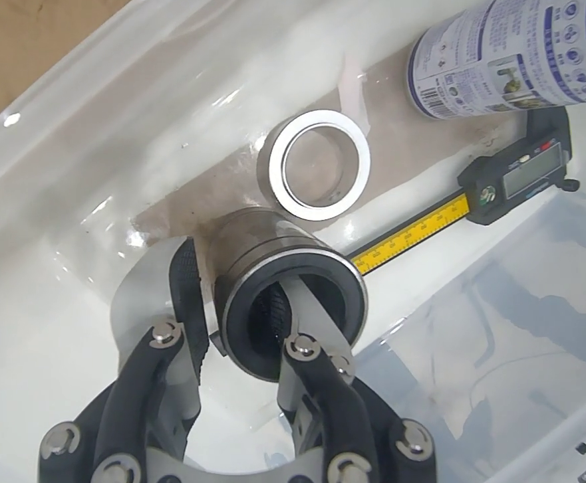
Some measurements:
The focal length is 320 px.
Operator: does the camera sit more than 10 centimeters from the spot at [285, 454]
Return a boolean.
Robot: true
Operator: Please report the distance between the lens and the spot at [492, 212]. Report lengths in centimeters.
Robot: 19.3 centimeters
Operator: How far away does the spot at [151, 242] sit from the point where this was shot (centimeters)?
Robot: 15.1 centimeters
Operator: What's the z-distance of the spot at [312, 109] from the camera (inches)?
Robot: 6.3 inches
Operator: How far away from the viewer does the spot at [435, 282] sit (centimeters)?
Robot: 21.4 centimeters
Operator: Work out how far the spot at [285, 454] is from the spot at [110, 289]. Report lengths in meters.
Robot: 0.169 meters
